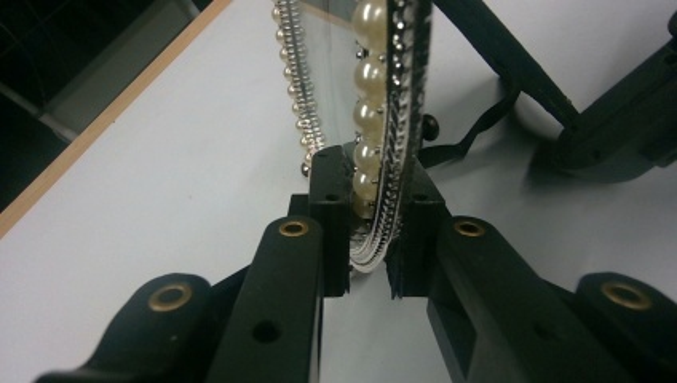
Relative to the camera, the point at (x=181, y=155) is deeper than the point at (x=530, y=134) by 3.8 inches.
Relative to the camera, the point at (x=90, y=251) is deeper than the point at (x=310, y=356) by 7.1 inches.
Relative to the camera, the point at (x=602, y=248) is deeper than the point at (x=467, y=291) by 2.2 inches.
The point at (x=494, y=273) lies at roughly 2.5 inches from the camera.
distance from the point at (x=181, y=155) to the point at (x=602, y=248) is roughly 9.7 inches
